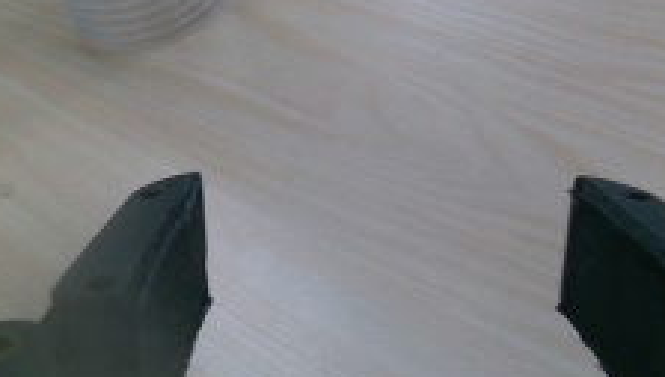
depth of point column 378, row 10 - 259 millimeters.
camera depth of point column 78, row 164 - 226 millimeters.
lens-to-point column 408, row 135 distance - 213 millimeters.
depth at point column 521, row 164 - 199 millimeters.
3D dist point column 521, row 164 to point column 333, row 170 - 58 millimeters.
